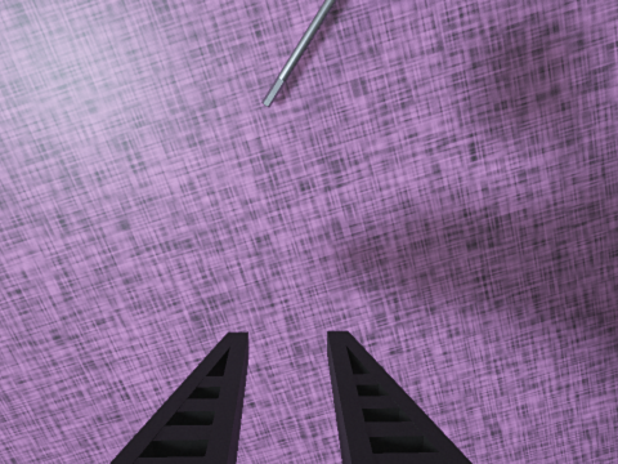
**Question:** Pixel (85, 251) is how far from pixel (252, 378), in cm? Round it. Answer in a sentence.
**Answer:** Taking depth into account, pixel (252, 378) and pixel (85, 251) are 9 centimeters apart.

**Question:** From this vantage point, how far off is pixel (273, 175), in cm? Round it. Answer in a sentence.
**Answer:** Pixel (273, 175) has a depth from the camera of 18 centimeters.

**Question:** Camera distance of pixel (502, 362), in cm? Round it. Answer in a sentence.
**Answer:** Relative to the camera, pixel (502, 362) sits at a depth of 22 centimeters.

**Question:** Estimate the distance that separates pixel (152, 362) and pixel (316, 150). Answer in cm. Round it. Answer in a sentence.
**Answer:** Pixel (152, 362) and pixel (316, 150) sit about 11 centimeters from each other.

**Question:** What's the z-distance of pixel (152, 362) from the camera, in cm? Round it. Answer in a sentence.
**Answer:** The distance from the camera to pixel (152, 362) is 20 centimeters.

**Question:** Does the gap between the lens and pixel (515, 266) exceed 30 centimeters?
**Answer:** No.

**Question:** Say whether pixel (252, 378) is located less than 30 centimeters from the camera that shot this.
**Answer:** Yes.

